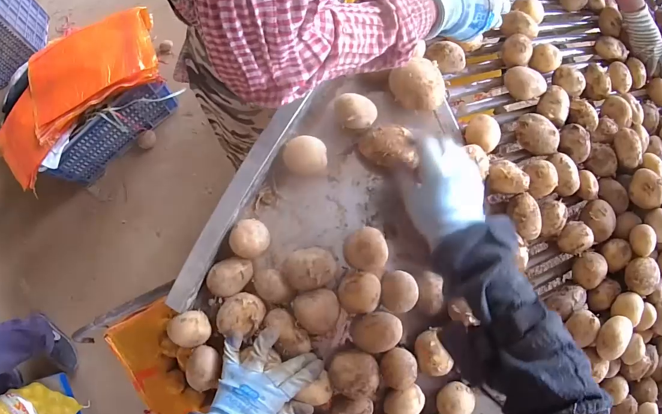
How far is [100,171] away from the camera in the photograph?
1.201 meters

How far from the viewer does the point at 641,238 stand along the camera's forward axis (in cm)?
40.2

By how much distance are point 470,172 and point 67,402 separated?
1.441 meters

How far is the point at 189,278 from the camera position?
1.380 ft

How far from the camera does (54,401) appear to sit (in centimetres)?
88.9

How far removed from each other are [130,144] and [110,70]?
1.217ft

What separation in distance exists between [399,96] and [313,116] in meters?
0.123

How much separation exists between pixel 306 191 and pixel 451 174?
0.674 ft

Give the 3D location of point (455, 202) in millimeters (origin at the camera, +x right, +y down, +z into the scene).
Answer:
(126, -6, 358)

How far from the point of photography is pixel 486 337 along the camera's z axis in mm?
315

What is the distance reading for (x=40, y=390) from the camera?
90.7 centimetres

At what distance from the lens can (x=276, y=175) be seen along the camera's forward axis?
487mm

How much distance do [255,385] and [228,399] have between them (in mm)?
37

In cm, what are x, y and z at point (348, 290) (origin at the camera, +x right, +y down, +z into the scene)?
(2.2, 10.2, 44.5)

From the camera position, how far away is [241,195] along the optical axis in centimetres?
43.7

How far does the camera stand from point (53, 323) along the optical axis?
1.084m

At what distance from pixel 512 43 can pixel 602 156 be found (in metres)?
0.227

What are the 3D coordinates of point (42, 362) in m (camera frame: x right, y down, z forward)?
(-1.089, 0.557, 0.970)
